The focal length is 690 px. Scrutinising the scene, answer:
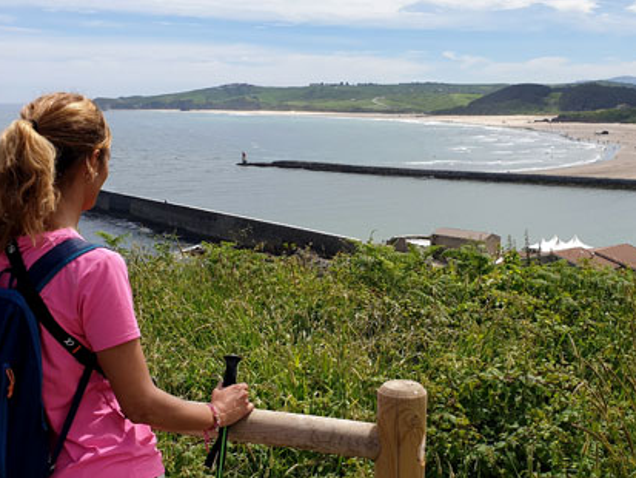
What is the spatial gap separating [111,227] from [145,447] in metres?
43.9

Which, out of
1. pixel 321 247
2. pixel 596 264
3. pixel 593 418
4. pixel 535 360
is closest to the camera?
pixel 593 418

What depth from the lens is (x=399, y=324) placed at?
477cm

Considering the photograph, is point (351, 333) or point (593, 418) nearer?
point (593, 418)

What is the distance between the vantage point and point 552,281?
554 cm

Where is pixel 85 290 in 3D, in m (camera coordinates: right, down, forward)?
(-0.47, 0.11, 1.48)

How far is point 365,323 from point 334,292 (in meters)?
0.70

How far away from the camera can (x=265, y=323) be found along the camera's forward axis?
4.93m

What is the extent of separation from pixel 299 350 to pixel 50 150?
2819mm

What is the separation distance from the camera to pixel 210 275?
21.3ft

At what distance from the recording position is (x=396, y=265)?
20.4ft

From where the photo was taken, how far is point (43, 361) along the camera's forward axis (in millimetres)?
1531

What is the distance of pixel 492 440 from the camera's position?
327 centimetres

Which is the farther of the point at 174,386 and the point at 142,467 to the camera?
the point at 174,386

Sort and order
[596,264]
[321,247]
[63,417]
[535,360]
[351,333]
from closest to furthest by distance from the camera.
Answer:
[63,417], [535,360], [351,333], [596,264], [321,247]

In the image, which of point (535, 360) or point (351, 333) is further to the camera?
point (351, 333)

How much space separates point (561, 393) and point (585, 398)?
0.42 feet

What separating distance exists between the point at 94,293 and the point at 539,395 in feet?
8.30

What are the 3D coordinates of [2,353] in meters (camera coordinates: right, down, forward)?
(-0.65, 0.24, 1.52)

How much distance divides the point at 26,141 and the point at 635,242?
40.7 m

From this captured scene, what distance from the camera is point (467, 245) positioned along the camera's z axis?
21.7ft

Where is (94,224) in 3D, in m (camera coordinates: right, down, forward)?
(-13.69, -0.85, 44.76)

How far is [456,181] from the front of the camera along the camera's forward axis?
64.8 metres
